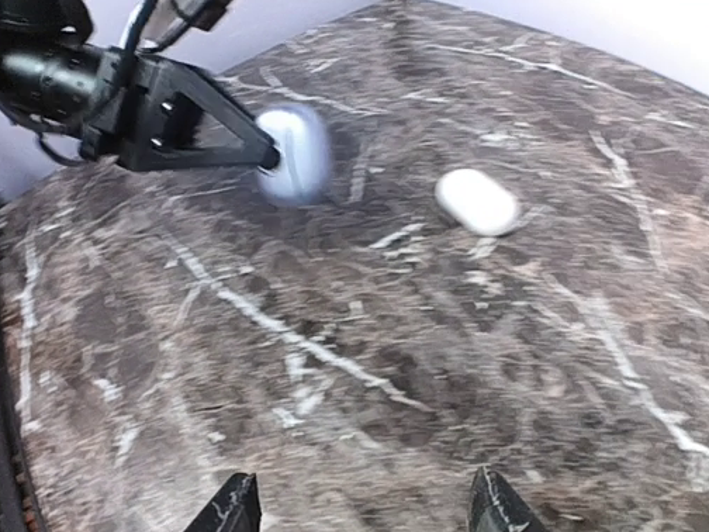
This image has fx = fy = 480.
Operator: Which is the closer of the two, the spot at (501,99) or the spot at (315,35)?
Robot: The spot at (501,99)
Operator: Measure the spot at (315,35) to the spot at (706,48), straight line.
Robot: 52.1 centimeters
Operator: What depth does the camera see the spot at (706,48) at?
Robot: 40.3 centimeters
